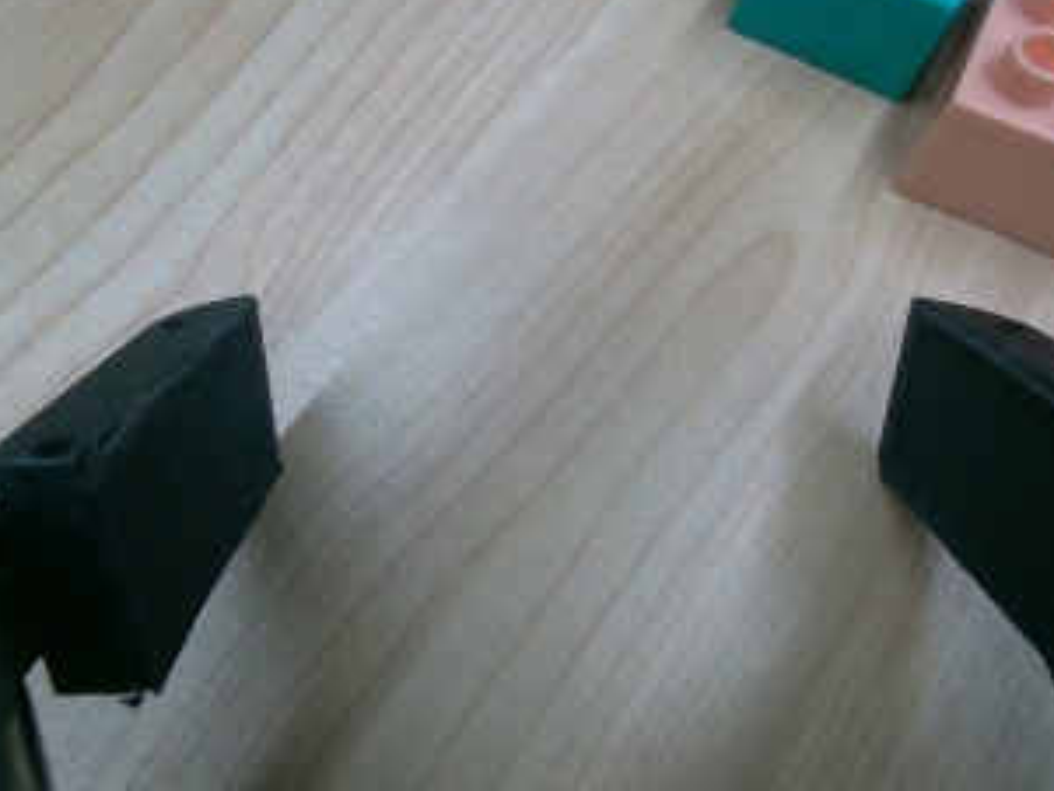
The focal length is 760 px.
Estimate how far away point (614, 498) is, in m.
0.100
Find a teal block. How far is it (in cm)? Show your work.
Position in the image: (856, 12)
Edge pixels: (733, 24), (950, 24)
Span in the image = 950 - 733 = 217 px
Real span ~ 3.4 cm
Depth = focal length * real span / span in the image = 760 * 3.4 / 217 = 11.9 cm
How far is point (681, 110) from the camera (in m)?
0.125
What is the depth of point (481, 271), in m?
0.113
